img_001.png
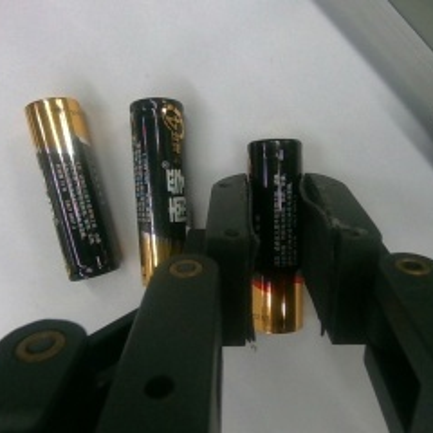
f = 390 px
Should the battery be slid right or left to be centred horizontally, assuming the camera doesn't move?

right

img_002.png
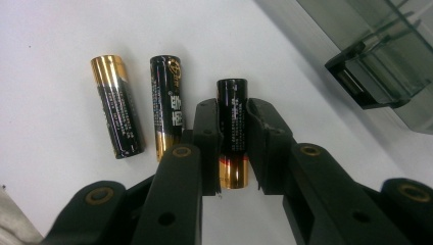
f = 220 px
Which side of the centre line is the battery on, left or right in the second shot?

left

